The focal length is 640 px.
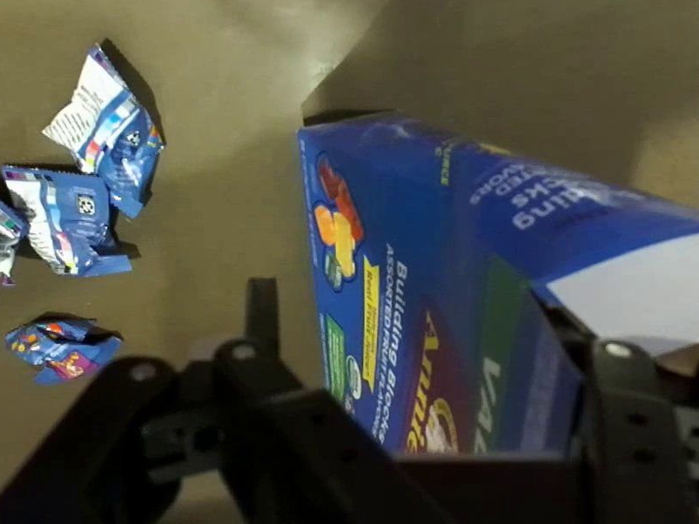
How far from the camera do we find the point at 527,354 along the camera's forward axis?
0.511ft

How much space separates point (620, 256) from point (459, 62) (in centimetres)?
22.0

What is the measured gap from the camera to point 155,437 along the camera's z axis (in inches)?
4.24

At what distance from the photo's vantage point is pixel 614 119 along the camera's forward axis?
365mm

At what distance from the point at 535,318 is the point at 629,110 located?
0.255 metres

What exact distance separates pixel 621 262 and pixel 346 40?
228 millimetres

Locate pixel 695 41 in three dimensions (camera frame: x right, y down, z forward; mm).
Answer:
(174, -112, 345)

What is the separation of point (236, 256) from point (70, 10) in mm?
172

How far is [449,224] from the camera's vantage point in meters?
0.197

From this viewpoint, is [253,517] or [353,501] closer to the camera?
[353,501]

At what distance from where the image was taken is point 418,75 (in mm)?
347

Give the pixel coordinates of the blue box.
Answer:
(386, 289)

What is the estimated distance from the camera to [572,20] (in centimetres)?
33.6

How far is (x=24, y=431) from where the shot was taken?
0.495 meters

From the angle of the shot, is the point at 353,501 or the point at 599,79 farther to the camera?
the point at 599,79

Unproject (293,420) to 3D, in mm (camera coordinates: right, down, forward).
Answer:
(-8, 24, 95)

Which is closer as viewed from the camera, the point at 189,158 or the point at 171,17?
the point at 171,17

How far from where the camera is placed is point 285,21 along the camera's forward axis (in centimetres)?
32.9
